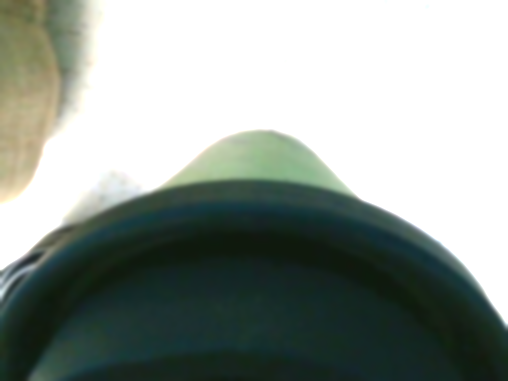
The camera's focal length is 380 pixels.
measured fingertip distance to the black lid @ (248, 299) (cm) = 5.3
